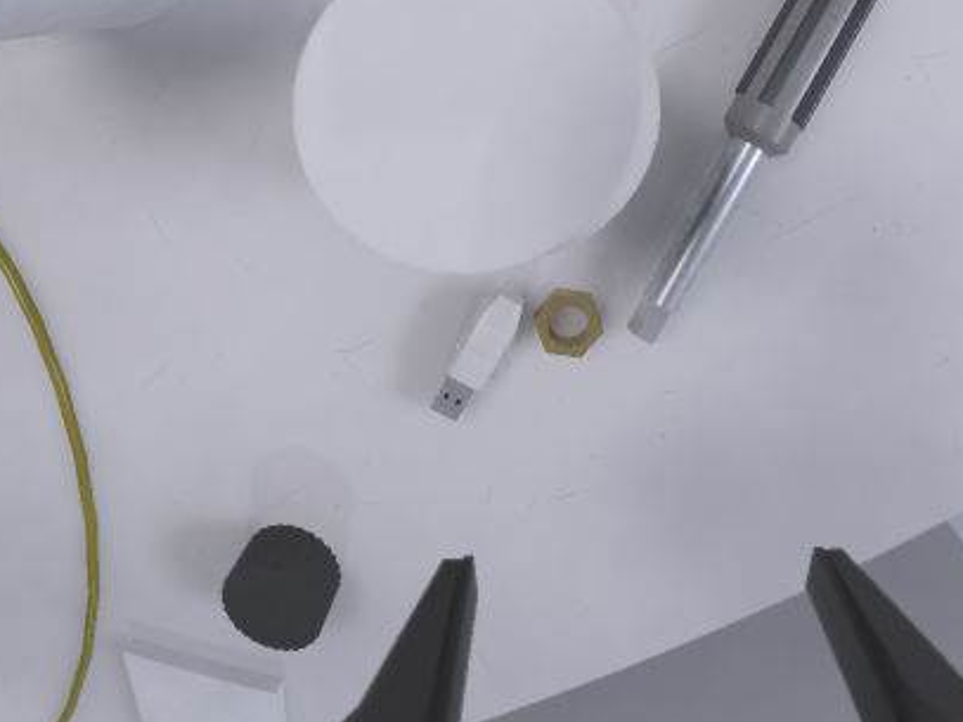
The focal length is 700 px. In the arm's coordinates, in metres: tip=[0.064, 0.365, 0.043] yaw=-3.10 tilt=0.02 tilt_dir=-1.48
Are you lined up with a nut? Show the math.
Nut: at (569, 342)
Spot straight below the gripper: (603, 327)
Offset right in the image ≈ -0.010 m
Offset up in the image ≈ -0.003 m
Image right, in the arm's axes = (cos(yaw), sin(yaw)) = (cos(-3.10), sin(-3.10)) = (-0.999, -0.042)
Image up, in the arm's axes = (-sin(yaw), cos(yaw)) = (0.042, -0.999)
Move = offset right * image right + offset up * image up = -0.010 * (-0.999, -0.042) + (-0.003) * (0.042, -0.999) = (0.010, 0.003) m
Target = tip + move = (0.064, 0.365) + (0.010, 0.003) = (0.074, 0.368) m
Length of the move = sqrt(0.010^2 + 0.003^2) = 0.010 m
Lined up (within 0.02 m)? 0.010 < 0.02, so yes
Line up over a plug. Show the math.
Plug: at (479, 351)
Spot straight below the gripper: (603, 327)
Offset right in the image ≈ -0.033 m
Offset up in the image ≈ -0.002 m
Image right, in the arm's axes = (cos(yaw), sin(yaw)) = (cos(-3.10), sin(-3.10)) = (-0.999, -0.042)
Image up, in the arm's axes = (-sin(yaw), cos(yaw)) = (0.042, -0.999)
Move = offset right * image right + offset up * image up = -0.033 * (-0.999, -0.042) + (-0.002) * (0.042, -0.999) = (0.033, 0.003) m
Target = tip + move = (0.064, 0.365) + (0.033, 0.003) = (0.097, 0.368) m
Length of the move = sqrt(0.033^2 + 0.003^2) = 0.033 m
Lined up before moving (within 0.02 m)? 0.033 >= 0.02, so no
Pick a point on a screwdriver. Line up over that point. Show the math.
Screwdriver: at (774, 100)
Spot straight below the gripper: (603, 327)
Offset right in the image ≈ 0.039 m
Offset up in the image ≈ 0.062 m
Image right, in the arm's axes = (cos(yaw), sin(yaw)) = (cos(-3.10), sin(-3.10)) = (-0.999, -0.042)
Image up, in the arm's axes = (-sin(yaw), cos(yaw)) = (0.042, -0.999)
Move = offset right * image right + offset up * image up = 0.039 * (-0.999, -0.042) + 0.062 * (0.042, -0.999) = (-0.036, -0.064) m
Target = tip + move = (0.064, 0.365) + (-0.036, -0.064) = (0.028, 0.301) m
Length of the move = sqrt((-0.036)^2 + (-0.064)^2) = 0.073 m
Lined up before moving (within 0.02 m)? 0.073 >= 0.02, so no
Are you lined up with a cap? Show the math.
Cap: at (282, 588)
Spot straight below the gripper: (603, 327)
Offset right in the image ≈ -0.099 m
Offset up in the image ≈ -0.070 m
Image right, in the arm's axes = (cos(yaw), sin(yaw)) = (cos(-3.10), sin(-3.10)) = (-0.999, -0.042)
Image up, in the arm's axes = (-sin(yaw), cos(yaw)) = (0.042, -0.999)
Move = offset right * image right + offset up * image up = -0.099 * (-0.999, -0.042) + (-0.070) * (0.042, -0.999) = (0.096, 0.074) m
Target = tip + move = (0.064, 0.365) + (0.096, 0.074) = (0.160, 0.439) m
Length of the move = sqrt(0.096^2 + 0.074^2) = 0.121 m
Lined up (within 0.02 m)? 0.121 >= 0.02, so no
